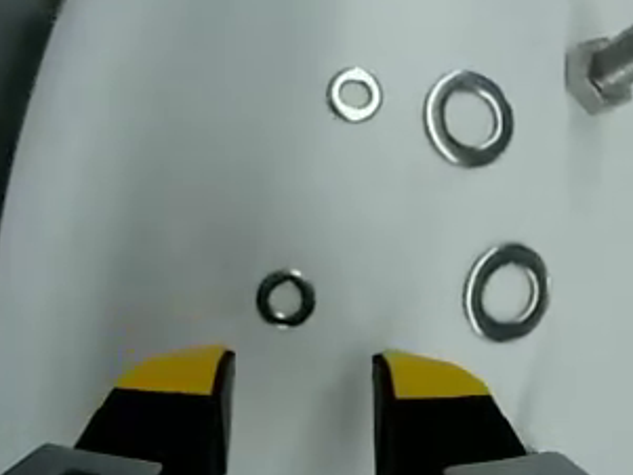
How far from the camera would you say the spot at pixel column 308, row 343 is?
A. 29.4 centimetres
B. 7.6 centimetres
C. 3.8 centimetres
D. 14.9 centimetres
D. 14.9 centimetres
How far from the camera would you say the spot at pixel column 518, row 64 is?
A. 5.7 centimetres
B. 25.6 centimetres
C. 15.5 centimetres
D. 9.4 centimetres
C. 15.5 centimetres
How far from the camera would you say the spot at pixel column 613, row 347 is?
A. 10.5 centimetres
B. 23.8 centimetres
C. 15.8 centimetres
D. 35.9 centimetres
C. 15.8 centimetres
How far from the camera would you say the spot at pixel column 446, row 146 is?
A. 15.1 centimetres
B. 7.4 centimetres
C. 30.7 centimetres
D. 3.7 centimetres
A. 15.1 centimetres
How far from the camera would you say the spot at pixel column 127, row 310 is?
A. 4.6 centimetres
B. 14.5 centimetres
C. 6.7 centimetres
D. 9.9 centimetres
B. 14.5 centimetres
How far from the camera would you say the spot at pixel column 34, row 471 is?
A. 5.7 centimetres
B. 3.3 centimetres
A. 5.7 centimetres
